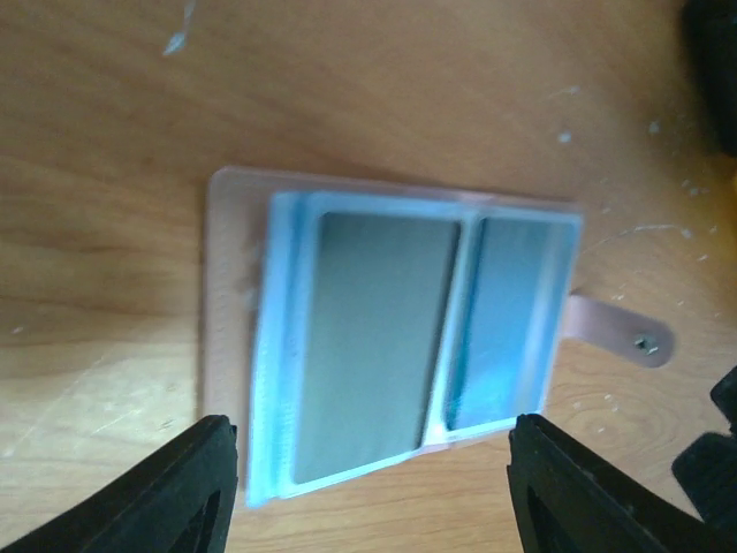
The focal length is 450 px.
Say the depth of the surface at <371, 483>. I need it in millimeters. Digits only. 175
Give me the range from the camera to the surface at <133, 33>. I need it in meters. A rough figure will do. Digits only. 0.10
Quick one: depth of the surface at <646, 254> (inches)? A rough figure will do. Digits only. 10
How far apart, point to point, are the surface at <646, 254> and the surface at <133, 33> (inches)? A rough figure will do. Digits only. 10
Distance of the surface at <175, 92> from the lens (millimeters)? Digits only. 105
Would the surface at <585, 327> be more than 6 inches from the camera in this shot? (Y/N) Y
